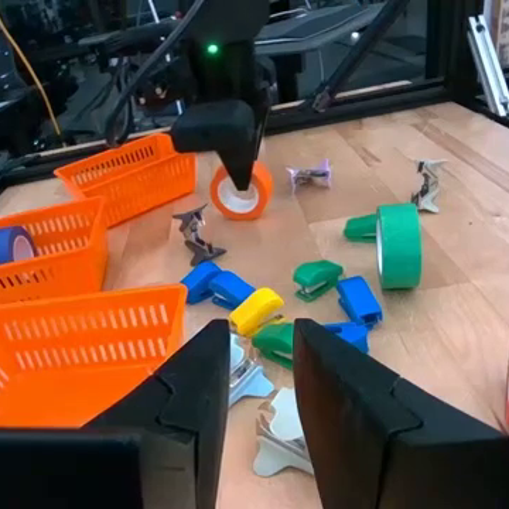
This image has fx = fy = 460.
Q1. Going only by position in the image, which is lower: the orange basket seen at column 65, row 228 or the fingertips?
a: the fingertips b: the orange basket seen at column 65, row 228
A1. a

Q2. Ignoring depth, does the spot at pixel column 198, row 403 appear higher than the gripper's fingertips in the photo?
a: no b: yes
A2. a

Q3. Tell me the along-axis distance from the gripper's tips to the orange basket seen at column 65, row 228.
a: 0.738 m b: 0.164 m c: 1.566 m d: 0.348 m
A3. d

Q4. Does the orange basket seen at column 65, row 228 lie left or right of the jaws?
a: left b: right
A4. a

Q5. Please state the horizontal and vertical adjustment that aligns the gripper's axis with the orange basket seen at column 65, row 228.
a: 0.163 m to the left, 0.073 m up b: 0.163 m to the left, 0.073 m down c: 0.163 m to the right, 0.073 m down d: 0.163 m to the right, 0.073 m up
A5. b

